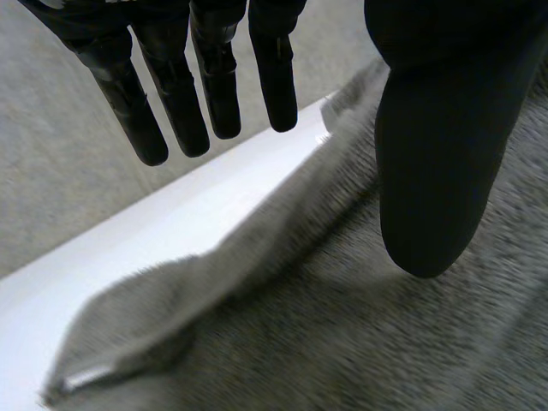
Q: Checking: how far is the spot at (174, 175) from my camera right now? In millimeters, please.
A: 649 mm
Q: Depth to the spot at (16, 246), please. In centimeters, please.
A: 52 cm
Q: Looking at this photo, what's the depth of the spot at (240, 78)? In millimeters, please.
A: 701 mm
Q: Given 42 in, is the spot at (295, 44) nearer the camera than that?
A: yep
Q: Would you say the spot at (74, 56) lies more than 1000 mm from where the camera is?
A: nope
